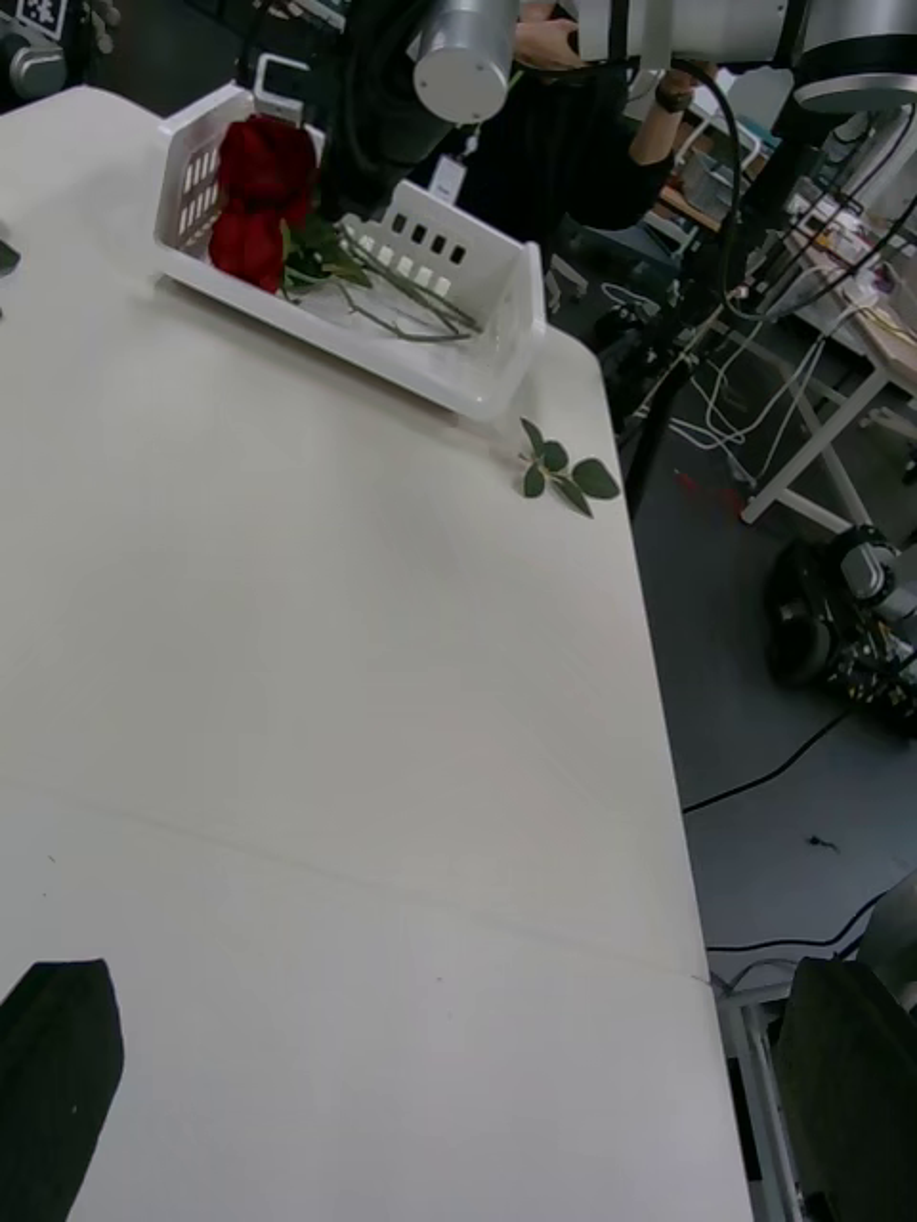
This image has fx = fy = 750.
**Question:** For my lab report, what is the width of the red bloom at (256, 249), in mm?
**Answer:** 66

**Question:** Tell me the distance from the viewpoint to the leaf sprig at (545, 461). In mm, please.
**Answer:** 771

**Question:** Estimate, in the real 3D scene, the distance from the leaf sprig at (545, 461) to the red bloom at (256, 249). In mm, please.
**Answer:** 338

